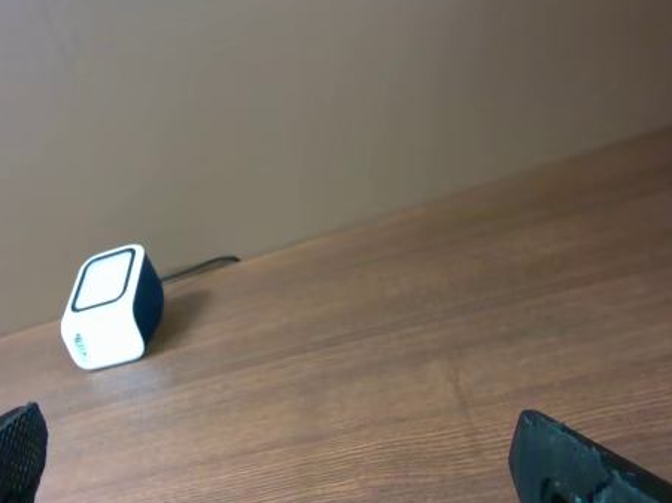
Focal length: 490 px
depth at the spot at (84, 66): 51 cm
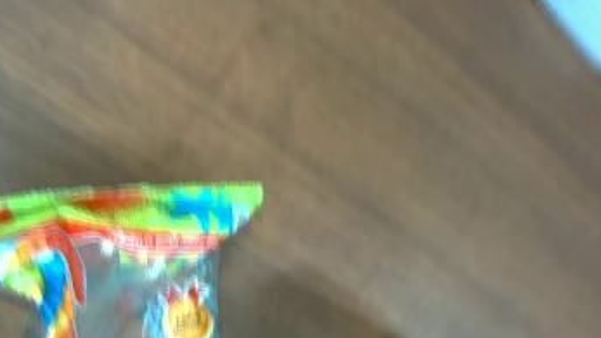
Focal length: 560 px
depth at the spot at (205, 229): 25 cm
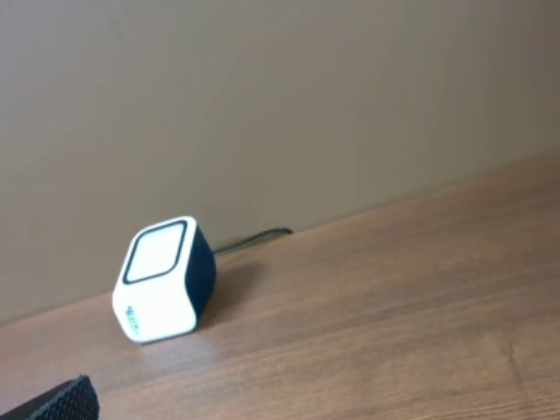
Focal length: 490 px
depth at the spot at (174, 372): 46 cm
